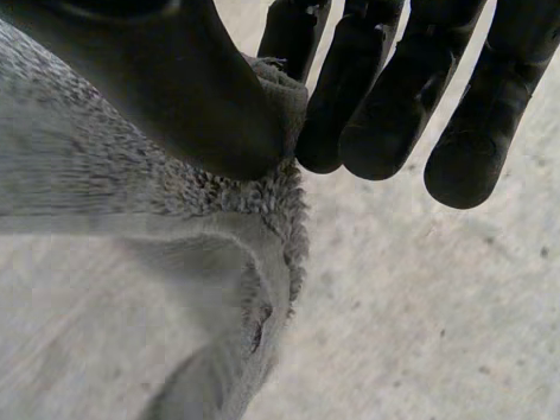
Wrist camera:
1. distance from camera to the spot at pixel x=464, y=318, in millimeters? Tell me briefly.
From the viewpoint of this photo, the spot at pixel x=464, y=318 is 509 millimeters away.
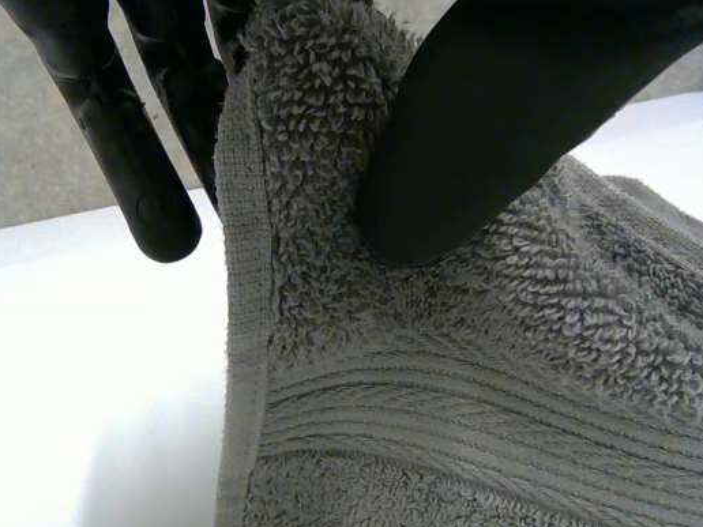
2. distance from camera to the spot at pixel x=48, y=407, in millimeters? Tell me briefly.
From the viewpoint of this photo, the spot at pixel x=48, y=407 is 287 millimeters away.
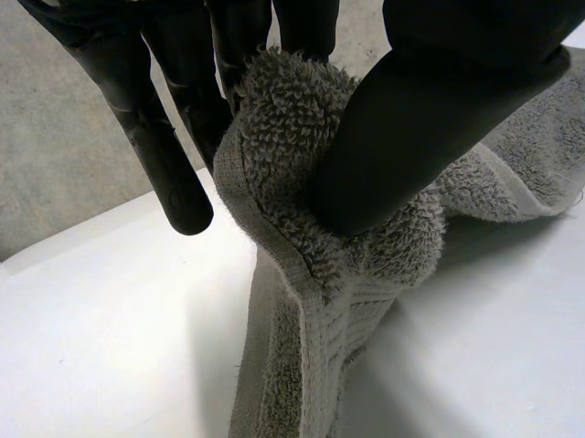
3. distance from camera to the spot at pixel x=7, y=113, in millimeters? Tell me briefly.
From the viewpoint of this photo, the spot at pixel x=7, y=113 is 556 millimeters away.
